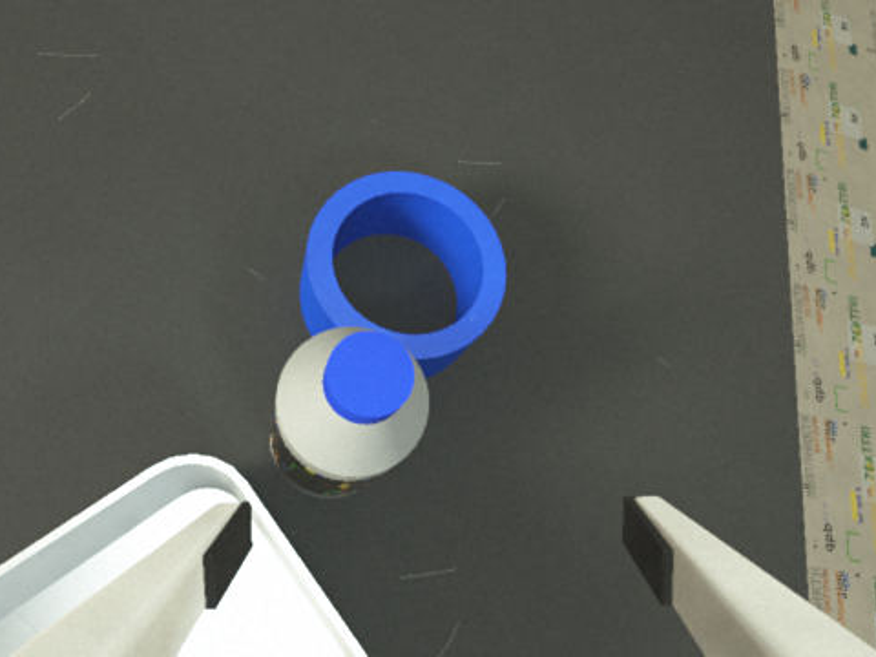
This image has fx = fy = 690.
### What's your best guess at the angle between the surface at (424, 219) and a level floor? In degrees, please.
approximately 90°

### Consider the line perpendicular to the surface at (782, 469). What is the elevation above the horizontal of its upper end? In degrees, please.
approximately 90°

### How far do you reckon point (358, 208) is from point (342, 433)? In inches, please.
approximately 5.5 in

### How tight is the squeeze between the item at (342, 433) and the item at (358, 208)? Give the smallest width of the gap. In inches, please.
approximately 0.2 in

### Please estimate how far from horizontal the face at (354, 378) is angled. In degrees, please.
approximately 0°

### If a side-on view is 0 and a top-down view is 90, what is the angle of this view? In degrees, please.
approximately 66°

